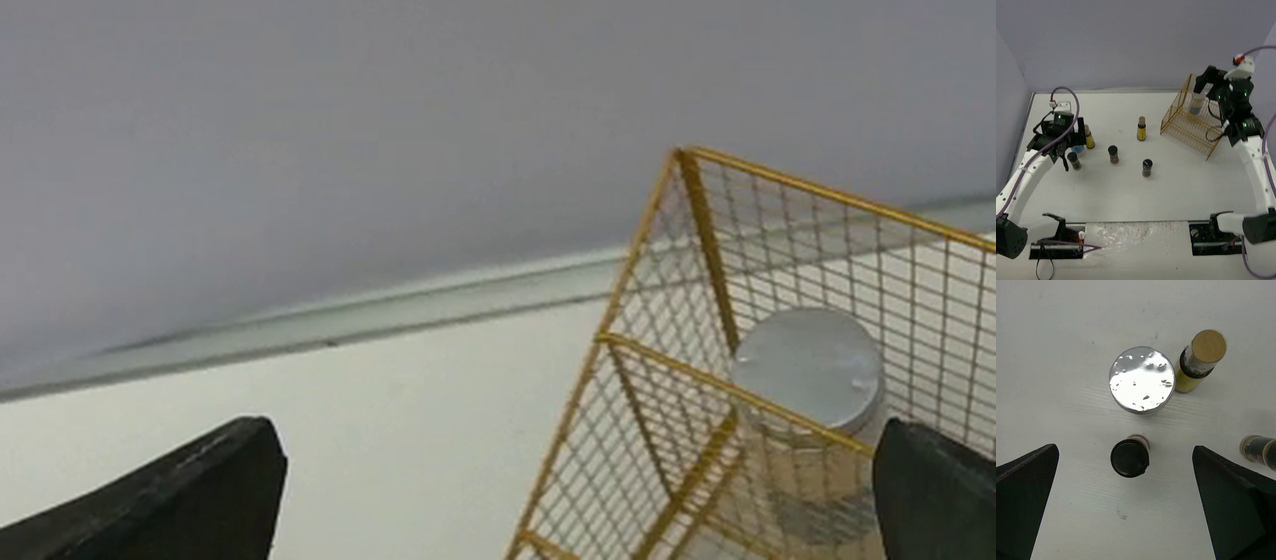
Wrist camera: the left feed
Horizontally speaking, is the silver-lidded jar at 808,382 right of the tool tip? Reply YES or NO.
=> YES
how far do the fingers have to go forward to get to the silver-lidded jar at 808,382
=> 14.1 centimetres
